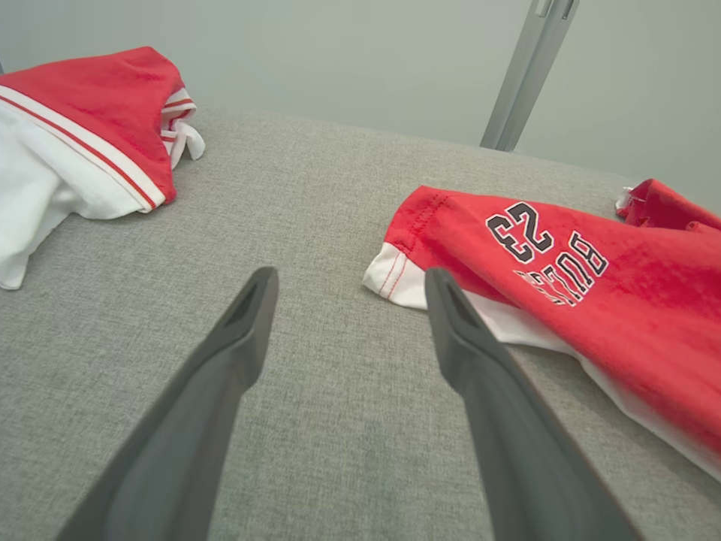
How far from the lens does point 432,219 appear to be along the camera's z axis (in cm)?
20.3

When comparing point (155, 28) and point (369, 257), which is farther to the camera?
point (155, 28)

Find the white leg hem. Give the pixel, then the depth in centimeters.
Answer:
(396,273), 19.5 centimeters

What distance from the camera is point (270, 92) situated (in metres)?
0.648

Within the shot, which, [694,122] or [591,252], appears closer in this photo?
[591,252]

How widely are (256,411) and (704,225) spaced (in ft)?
0.935

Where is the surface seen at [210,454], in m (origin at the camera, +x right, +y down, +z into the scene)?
(-0.027, 0.034, 0.066)

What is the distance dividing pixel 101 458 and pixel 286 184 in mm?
195

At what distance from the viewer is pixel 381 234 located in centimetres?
23.7

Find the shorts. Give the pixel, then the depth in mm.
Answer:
(641, 301), 199 mm

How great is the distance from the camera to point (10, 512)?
0.376 ft

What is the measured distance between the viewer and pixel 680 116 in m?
0.634

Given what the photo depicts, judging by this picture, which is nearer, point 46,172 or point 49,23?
point 46,172

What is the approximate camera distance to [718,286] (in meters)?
0.196

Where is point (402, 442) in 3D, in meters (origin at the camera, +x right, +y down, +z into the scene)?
(0.017, 0.069, 0.150)

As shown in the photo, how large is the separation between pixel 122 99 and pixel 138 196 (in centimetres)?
7.0

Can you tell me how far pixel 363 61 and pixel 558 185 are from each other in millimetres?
426

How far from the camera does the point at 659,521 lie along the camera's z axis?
144 millimetres

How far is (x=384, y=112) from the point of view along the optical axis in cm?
66.1
